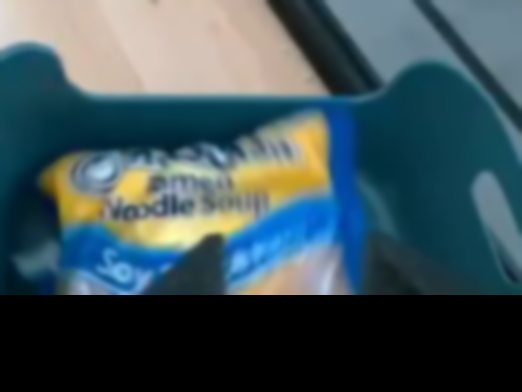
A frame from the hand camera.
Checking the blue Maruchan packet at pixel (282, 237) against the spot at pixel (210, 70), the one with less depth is the blue Maruchan packet at pixel (282, 237).
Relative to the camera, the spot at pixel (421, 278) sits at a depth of eight centimetres.
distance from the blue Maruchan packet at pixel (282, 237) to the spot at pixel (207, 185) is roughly four centimetres
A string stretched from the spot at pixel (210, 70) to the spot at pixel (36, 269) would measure fourteen centimetres.
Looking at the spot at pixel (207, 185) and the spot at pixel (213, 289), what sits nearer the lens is the spot at pixel (213, 289).
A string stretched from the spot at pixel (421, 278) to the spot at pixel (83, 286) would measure thirteen centimetres.
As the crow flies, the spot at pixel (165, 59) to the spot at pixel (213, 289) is twenty-two centimetres.
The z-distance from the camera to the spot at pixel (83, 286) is seventeen centimetres.
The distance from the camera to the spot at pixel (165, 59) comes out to twenty-nine centimetres.
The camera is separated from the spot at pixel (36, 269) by twenty centimetres.
